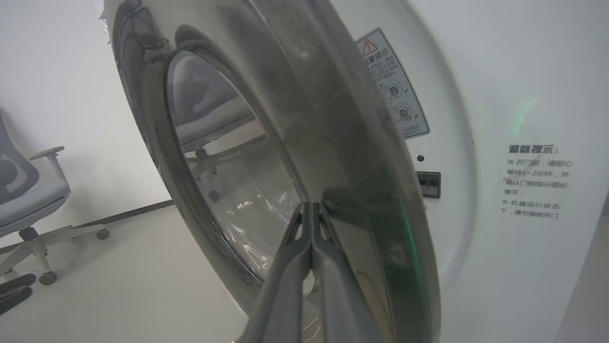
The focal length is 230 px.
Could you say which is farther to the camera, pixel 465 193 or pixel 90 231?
pixel 90 231

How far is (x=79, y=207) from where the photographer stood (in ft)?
5.017

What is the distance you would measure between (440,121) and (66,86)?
1856 mm

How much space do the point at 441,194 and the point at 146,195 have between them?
1871 millimetres

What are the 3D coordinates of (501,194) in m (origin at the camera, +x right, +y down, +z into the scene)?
(0.126, 0.002, 0.147)

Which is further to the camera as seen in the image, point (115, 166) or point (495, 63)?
point (115, 166)

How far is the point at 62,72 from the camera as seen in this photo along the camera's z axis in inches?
47.07

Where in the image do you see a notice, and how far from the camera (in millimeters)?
[533,149], 127 millimeters

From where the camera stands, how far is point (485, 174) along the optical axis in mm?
147

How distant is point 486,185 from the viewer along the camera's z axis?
149 mm

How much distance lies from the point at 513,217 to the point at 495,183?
0.027 m

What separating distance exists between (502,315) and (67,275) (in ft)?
5.558

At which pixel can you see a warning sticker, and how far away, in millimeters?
[392, 85], 170 millimeters

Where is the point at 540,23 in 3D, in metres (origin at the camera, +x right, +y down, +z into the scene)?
(0.113, -0.080, 0.103)

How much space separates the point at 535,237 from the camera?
146 millimetres

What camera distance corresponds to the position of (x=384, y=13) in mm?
150

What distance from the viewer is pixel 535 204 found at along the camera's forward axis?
0.451ft

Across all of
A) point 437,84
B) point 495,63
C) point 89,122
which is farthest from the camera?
point 89,122

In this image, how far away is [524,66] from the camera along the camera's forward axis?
0.114 metres
